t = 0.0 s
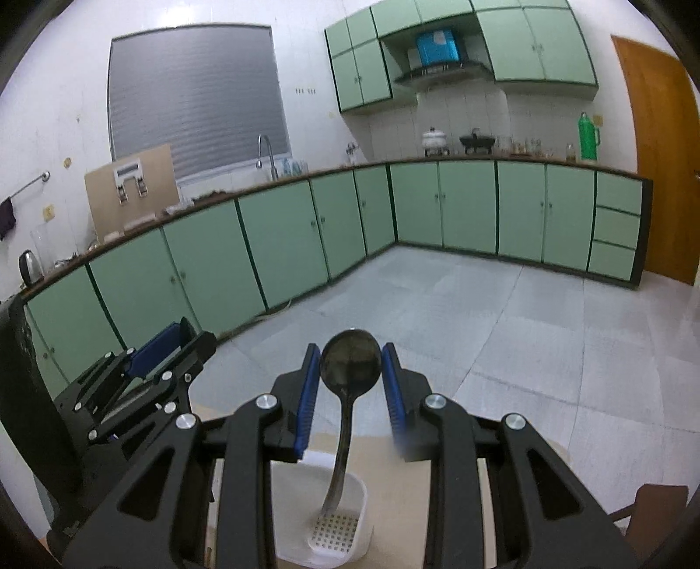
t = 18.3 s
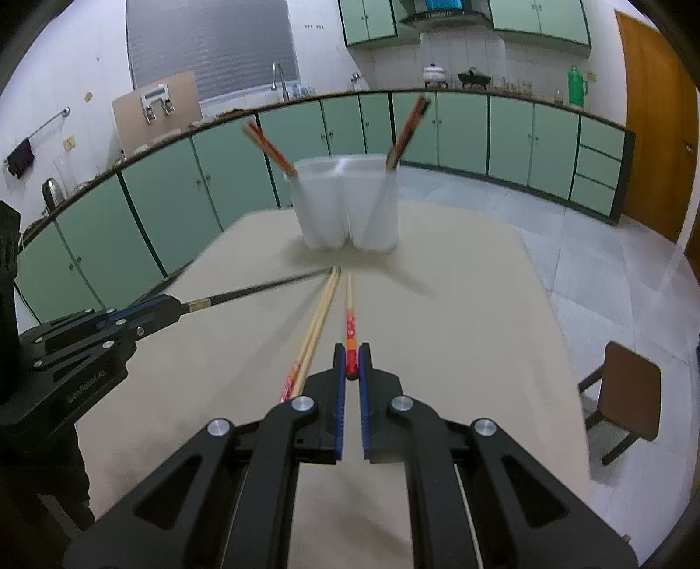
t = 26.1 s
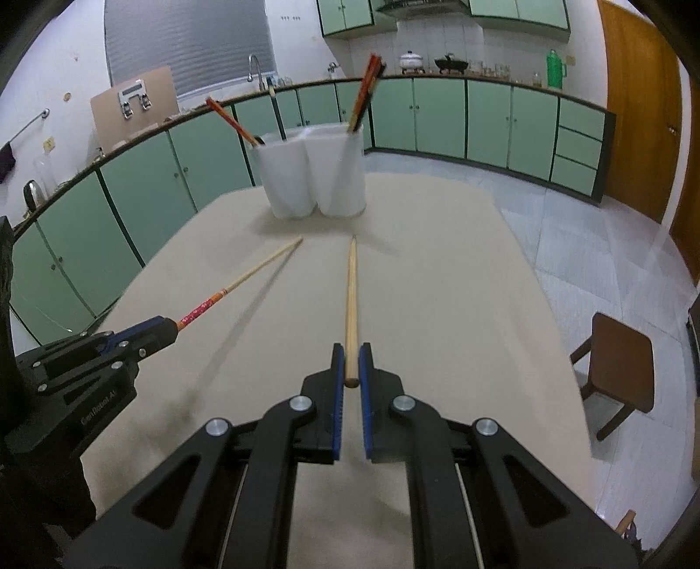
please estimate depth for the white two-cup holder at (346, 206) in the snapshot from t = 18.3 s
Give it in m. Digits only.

0.35

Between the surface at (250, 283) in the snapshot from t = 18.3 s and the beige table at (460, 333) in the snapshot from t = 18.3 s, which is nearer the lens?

beige table at (460, 333) in the snapshot from t = 18.3 s

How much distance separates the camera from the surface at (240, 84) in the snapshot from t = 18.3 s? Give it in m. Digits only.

1.53

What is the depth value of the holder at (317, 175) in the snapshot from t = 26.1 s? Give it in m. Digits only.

0.33

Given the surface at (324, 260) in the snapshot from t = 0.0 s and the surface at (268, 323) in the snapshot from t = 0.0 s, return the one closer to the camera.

surface at (268, 323) in the snapshot from t = 0.0 s

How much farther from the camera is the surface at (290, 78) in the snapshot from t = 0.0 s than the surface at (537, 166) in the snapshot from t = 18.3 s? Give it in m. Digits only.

0.29

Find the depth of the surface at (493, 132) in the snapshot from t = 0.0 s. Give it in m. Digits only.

1.76

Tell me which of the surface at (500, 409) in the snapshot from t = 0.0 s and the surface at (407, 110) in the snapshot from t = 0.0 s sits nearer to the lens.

surface at (500, 409) in the snapshot from t = 0.0 s

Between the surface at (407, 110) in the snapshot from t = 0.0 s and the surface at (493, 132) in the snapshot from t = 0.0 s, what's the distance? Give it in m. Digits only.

0.88

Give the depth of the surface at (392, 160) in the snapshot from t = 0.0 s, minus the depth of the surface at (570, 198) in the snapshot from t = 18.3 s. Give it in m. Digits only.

0.64

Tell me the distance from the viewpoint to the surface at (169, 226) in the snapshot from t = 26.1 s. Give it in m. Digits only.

1.25

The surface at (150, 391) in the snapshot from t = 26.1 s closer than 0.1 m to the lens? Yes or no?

no

